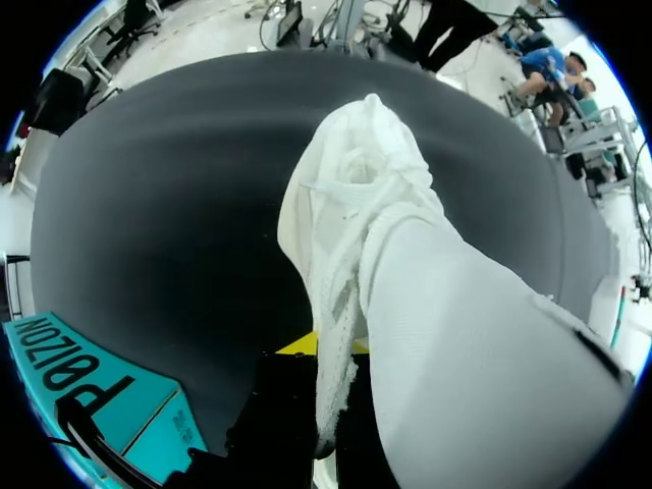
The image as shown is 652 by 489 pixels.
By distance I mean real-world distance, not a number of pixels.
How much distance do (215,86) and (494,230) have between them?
0.354 m

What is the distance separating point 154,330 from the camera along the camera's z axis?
15.0 centimetres

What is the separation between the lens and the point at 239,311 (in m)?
0.162

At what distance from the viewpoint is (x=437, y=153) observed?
18.5 centimetres

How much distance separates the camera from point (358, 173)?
119 mm

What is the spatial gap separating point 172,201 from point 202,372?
16.3 cm

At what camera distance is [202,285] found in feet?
0.518

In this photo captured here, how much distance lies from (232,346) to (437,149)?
27.3 centimetres

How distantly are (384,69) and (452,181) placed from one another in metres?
0.158

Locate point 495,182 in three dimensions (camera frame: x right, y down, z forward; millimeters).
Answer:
(206, -83, 195)

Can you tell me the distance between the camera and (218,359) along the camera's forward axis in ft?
0.519

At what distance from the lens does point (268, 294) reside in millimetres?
165

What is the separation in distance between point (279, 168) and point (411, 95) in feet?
0.572

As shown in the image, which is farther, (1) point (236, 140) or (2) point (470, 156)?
(2) point (470, 156)

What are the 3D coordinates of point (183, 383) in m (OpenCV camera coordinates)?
(-0.148, 0.137, 0.152)

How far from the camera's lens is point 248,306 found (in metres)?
0.162

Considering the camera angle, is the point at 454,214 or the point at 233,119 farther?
the point at 454,214

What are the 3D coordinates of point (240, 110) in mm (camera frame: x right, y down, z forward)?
(-84, -135, 163)

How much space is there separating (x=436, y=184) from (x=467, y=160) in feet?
0.211

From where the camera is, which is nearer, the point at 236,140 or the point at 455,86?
the point at 236,140

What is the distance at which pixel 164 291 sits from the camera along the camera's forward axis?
0.153m
